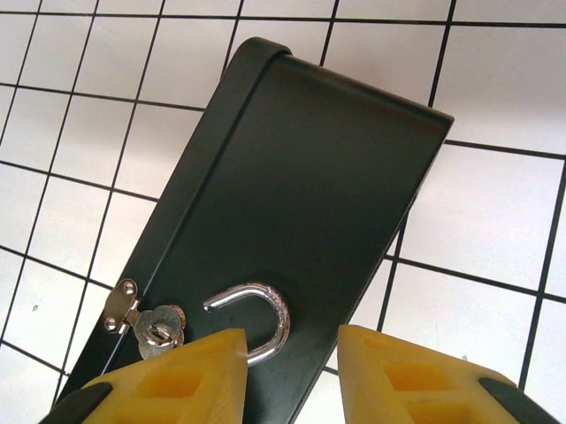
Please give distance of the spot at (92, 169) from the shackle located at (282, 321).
35.7 centimetres
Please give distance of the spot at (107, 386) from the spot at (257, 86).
10.9 centimetres
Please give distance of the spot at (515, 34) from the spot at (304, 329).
29.3 centimetres
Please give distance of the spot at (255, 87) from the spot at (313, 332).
9.1 centimetres
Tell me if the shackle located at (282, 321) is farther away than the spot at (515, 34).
No
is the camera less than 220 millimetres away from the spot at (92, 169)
No
